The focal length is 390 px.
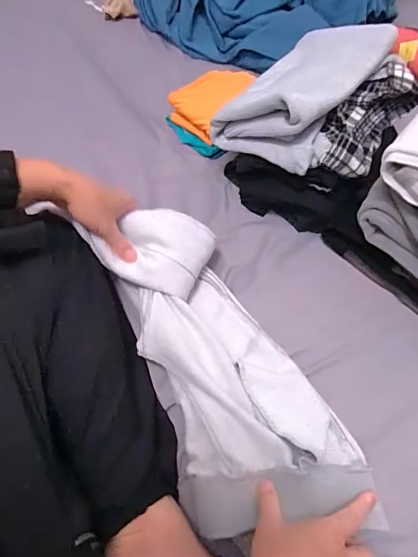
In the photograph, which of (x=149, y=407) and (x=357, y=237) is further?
(x=357, y=237)

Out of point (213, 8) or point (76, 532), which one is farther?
point (213, 8)

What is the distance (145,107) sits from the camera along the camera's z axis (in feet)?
3.378

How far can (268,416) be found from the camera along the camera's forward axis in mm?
432

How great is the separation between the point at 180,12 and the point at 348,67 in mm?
533

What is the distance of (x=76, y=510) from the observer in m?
0.374

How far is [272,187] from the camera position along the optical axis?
1.982ft

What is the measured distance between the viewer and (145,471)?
17.12 inches

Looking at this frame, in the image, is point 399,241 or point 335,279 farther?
point 335,279

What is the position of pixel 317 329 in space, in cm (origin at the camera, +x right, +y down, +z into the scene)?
(15.0, 7.1, 54.6)

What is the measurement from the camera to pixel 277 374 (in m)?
0.461

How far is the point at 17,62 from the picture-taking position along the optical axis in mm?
1081

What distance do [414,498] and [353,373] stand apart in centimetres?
14.7

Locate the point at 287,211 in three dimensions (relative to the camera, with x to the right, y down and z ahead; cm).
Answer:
(12.5, -10.6, 62.5)

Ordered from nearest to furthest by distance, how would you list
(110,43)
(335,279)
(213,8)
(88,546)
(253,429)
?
1. (88,546)
2. (253,429)
3. (335,279)
4. (213,8)
5. (110,43)

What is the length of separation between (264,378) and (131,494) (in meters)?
0.187

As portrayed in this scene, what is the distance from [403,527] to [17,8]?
1336mm

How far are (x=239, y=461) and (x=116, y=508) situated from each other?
13.4cm

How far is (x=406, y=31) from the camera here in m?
0.829

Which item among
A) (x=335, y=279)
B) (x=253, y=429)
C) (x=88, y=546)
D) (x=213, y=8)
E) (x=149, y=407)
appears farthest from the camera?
(x=213, y=8)

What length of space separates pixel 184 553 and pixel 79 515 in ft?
0.369

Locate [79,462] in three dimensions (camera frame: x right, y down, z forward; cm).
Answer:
(-13.2, 18.7, 40.2)

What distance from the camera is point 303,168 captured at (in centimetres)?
53.8
